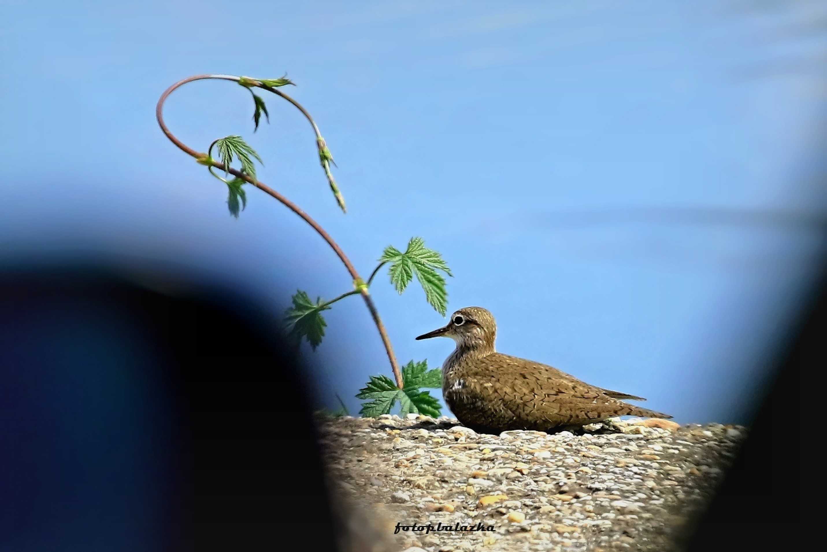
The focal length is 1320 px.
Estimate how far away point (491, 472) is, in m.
0.854
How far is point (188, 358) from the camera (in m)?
0.804
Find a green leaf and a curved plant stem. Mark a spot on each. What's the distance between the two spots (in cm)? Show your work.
Green leaf: pixel (393, 394), depth ≈ 94.9 cm
Curved plant stem: pixel (279, 198), depth ≈ 88.4 cm
Difference in the image plane ≈ 15.6 cm
Depth difference = 94.9 - 88.4 = 6.5 cm
Distance = √(difference in the image plane² + depth difference²) = √(15.6² + 6.5²) = 16.9 cm
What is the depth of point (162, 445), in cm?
78.6
